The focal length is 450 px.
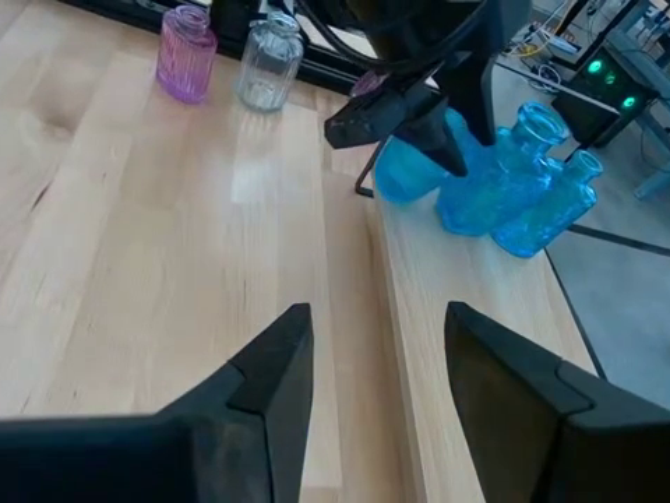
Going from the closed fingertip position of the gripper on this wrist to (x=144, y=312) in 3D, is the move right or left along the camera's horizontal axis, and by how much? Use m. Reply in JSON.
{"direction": "left", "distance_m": 0.145}

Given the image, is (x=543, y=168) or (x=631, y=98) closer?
(x=543, y=168)

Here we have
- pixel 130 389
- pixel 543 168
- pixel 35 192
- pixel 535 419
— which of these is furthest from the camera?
pixel 543 168

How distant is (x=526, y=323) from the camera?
410mm

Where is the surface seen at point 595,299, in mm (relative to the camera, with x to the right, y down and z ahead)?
(1162, 215, 2023)

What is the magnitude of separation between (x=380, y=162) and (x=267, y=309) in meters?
0.180

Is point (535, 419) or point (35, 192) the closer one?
point (535, 419)

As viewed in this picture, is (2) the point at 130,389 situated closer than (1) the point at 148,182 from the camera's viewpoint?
Yes

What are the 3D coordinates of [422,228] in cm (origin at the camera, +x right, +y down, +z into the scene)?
(8.3, -2.2, 43.6)

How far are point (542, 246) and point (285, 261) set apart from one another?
0.258 metres

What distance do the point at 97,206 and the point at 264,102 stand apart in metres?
0.234

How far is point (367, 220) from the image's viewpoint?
47.6 centimetres

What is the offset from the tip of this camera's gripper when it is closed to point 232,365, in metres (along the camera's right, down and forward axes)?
(-0.026, 0.000, -0.037)

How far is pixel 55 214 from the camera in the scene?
1.113 ft

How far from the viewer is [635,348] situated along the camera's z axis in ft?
6.289

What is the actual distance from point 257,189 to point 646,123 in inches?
139.62

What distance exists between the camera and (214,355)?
322 mm

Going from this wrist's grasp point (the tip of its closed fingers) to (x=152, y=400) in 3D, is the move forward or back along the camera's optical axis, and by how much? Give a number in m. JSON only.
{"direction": "forward", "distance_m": 0.178}

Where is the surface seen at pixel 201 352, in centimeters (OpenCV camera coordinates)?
(-9.4, 7.2, 31.9)

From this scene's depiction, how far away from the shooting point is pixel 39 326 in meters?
0.287

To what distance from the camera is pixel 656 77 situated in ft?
9.642

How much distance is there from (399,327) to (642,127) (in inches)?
141.27

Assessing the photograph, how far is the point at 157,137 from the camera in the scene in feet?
1.407

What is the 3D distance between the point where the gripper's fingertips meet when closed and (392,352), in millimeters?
285

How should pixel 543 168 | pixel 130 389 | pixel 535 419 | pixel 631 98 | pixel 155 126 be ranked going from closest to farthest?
pixel 535 419 < pixel 130 389 < pixel 543 168 < pixel 155 126 < pixel 631 98

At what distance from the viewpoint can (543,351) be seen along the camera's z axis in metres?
0.080

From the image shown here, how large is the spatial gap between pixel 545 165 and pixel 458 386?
1.160 ft
